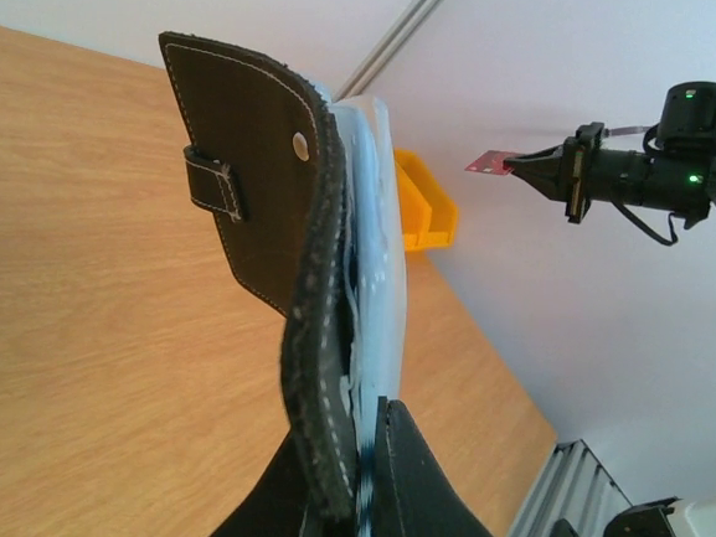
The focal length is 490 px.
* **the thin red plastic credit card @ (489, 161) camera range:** 66.0 cm
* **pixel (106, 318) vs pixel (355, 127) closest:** pixel (355, 127)
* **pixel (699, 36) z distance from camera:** 63.6 cm
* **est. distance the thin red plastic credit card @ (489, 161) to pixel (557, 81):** 20.4 cm
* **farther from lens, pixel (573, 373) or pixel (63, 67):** pixel (573, 373)
